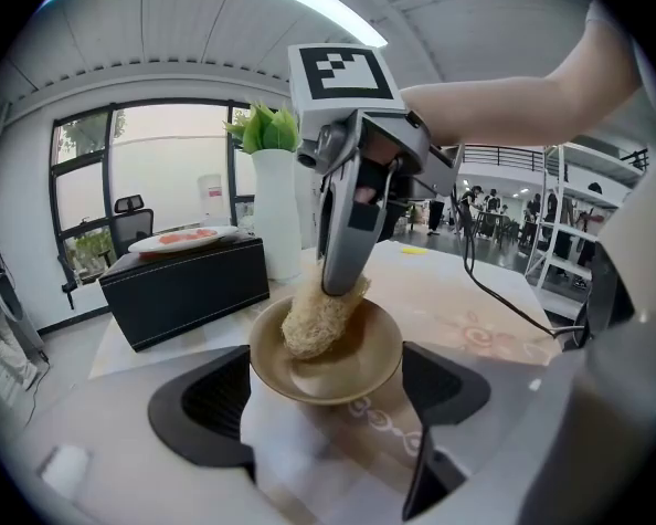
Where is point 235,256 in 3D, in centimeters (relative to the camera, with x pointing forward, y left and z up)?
(19.7, 11.8, 0.7)

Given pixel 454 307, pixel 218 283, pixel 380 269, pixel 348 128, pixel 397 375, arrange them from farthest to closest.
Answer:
1. pixel 380 269
2. pixel 454 307
3. pixel 218 283
4. pixel 397 375
5. pixel 348 128

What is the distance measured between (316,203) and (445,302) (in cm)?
239.1

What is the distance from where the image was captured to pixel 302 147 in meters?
0.135

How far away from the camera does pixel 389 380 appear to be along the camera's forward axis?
0.123 m

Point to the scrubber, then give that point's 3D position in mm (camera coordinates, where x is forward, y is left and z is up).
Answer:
(309, 316), at (137, 16, -46)

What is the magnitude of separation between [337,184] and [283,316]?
0.129 metres

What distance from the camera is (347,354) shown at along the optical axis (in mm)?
146

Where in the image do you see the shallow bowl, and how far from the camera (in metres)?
[355, 366], 0.133 metres

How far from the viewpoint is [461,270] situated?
0.354m

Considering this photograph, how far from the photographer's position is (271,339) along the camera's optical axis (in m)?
0.138

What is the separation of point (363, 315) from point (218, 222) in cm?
210.7

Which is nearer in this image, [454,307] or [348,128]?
[348,128]

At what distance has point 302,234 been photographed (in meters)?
2.572

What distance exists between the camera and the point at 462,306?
218mm

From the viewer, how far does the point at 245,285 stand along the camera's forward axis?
216 millimetres

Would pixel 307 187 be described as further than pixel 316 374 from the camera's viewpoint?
Yes

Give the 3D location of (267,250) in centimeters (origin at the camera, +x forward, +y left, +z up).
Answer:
(29.1, 10.9, 2.2)

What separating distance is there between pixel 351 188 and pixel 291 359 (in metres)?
0.152
